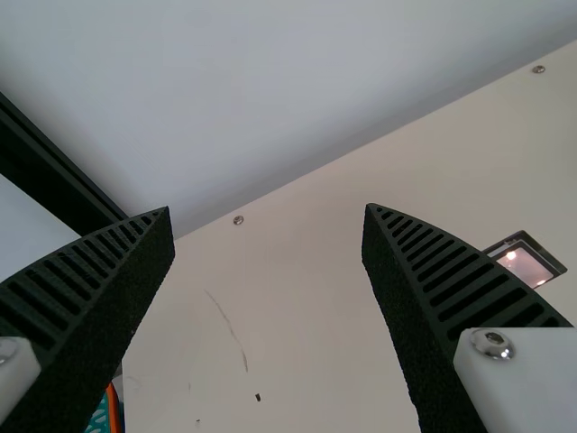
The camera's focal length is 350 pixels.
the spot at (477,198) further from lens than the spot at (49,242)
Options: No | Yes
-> No
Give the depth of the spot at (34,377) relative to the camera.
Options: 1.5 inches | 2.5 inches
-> 2.5 inches
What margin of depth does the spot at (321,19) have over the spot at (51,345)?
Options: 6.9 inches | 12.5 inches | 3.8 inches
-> 12.5 inches
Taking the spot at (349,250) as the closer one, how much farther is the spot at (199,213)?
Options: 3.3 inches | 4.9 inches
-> 4.9 inches
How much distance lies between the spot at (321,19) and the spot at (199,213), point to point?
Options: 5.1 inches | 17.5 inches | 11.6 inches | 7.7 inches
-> 11.6 inches
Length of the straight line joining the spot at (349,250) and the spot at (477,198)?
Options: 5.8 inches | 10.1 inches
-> 5.8 inches
